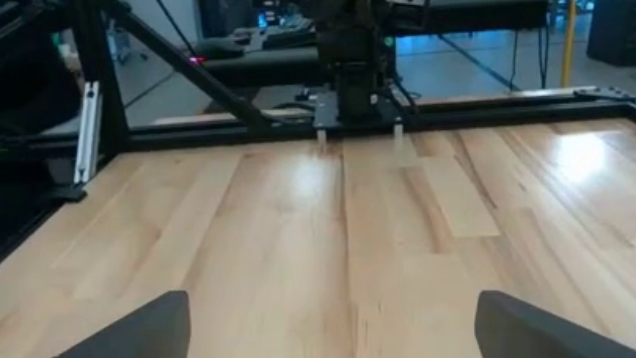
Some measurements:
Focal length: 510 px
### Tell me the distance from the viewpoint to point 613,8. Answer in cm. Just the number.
394.3

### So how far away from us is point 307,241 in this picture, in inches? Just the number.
18.3

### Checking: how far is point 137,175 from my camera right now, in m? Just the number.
0.660

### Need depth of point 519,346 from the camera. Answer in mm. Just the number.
90

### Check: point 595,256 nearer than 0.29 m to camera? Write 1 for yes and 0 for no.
0

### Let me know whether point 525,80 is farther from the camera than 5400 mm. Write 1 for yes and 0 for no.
0

